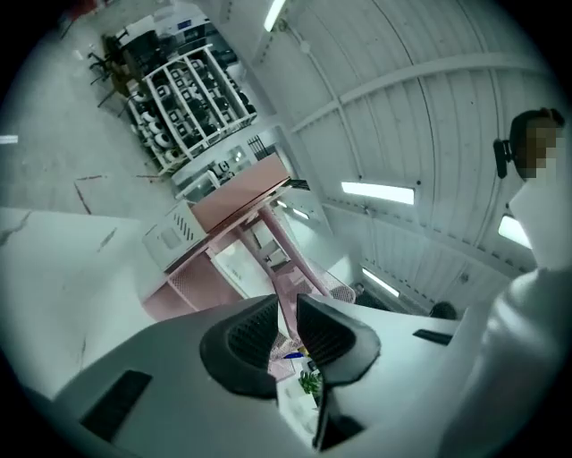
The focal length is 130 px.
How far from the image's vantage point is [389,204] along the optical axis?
1941 mm

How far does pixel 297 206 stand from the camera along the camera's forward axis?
4.975 m

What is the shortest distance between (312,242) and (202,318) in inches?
172.08

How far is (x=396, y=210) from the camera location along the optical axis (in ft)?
6.130

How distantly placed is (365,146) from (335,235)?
2.837m

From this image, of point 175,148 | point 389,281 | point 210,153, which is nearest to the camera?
point 175,148

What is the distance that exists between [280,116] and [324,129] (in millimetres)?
1130

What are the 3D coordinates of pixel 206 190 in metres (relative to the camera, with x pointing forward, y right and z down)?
(2.468, -1.654, -0.776)

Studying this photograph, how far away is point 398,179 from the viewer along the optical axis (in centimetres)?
154.4

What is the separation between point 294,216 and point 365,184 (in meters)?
3.671

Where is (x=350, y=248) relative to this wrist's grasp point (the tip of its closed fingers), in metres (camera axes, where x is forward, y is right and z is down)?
(3.421, 1.773, 0.513)

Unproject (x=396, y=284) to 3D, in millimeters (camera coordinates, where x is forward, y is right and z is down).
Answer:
(2733, 2787, 1430)

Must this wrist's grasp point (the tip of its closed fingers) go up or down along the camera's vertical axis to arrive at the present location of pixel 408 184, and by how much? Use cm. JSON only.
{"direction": "up", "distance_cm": 65.0}

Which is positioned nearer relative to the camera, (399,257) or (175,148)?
(175,148)

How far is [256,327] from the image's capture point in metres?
0.075

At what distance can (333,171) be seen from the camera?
2.678 m

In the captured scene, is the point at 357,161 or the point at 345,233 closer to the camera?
the point at 357,161

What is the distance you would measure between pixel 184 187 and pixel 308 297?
315.8 centimetres

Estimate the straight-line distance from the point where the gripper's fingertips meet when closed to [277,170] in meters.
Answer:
0.219

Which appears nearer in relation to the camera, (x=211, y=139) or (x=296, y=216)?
(x=211, y=139)

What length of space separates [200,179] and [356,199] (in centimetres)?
298.9

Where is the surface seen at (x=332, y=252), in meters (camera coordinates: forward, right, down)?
(3.708, 1.317, 0.709)

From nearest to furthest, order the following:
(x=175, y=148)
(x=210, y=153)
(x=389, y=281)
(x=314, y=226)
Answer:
1. (x=175, y=148)
2. (x=210, y=153)
3. (x=389, y=281)
4. (x=314, y=226)

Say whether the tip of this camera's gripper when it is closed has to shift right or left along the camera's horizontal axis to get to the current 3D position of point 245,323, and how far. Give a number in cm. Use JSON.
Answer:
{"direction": "left", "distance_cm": 3.2}

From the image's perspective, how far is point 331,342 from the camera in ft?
0.212

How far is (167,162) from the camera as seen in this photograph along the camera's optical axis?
171.5 cm

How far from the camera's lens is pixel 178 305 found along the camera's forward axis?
182 millimetres
